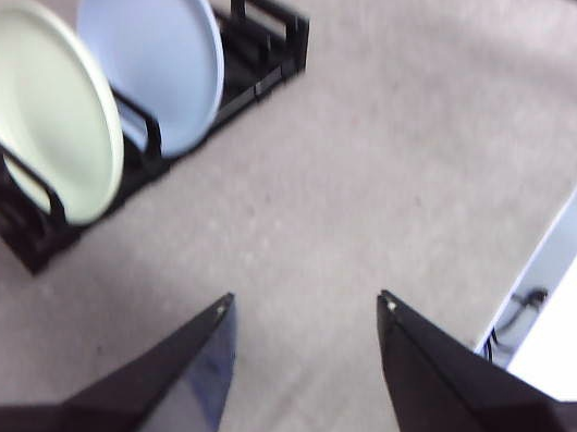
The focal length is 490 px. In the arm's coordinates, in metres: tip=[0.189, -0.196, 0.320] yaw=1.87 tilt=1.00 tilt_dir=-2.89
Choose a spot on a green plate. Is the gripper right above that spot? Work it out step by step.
Green plate: pixel (45, 105)
Spot straight below the gripper: below the image
Error right in the image: about -0.231 m
Error up in the image: about 0.295 m
Image right, in the arm's axes = (cos(yaw), sin(yaw)) = (cos(1.87), sin(1.87)) = (-0.295, 0.956)
Image up, in the arm's axes = (-sin(yaw), cos(yaw)) = (-0.956, -0.295)
Move = error right * image right + error up * image up = -0.231 * (-0.295, 0.956) + 0.295 * (-0.956, -0.295) = (-0.214, -0.308) m
New position = tip + move = (0.189, -0.196) + (-0.214, -0.308) = (-0.025, -0.504) m
Distance to move = sqrt((-0.214)^2 + (-0.308)^2) = 0.375 m
Lined up (within 0.02 m)? 0.375 >= 0.02, so no
